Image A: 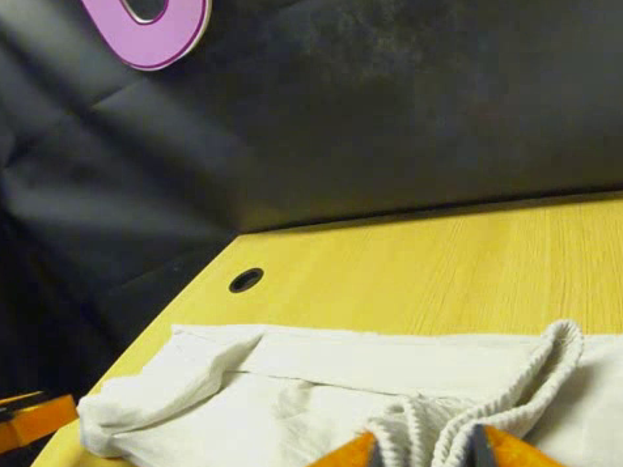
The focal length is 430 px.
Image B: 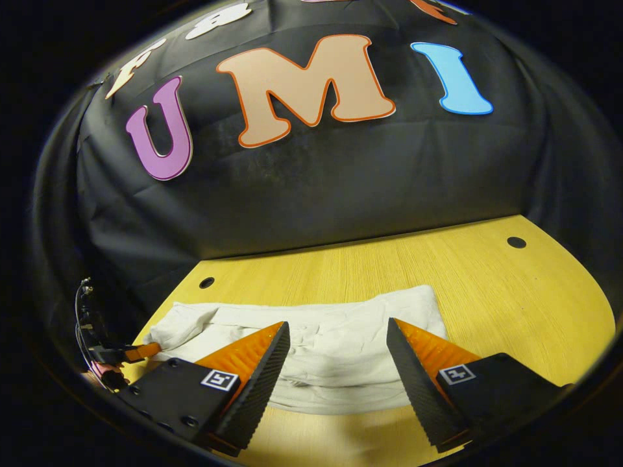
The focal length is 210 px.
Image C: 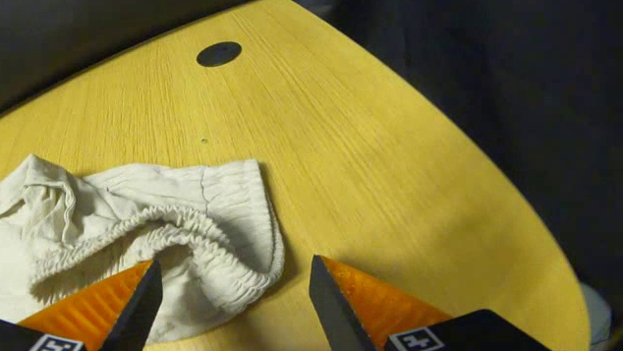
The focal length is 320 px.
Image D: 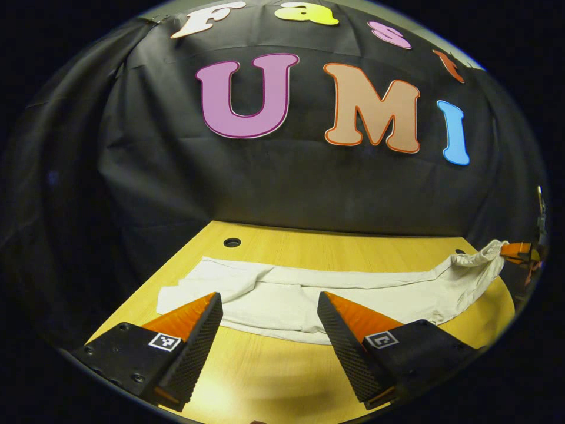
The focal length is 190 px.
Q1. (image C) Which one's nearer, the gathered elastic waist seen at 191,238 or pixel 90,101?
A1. gathered elastic waist seen at 191,238

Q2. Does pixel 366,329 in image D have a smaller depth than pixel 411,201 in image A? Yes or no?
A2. Yes.

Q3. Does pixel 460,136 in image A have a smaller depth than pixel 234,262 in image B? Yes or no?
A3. Yes.

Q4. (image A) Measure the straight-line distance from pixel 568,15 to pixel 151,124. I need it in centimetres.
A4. 52.8

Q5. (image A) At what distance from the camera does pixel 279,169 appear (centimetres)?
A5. 52.9

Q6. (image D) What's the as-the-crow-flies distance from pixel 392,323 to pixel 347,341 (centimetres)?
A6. 3.1

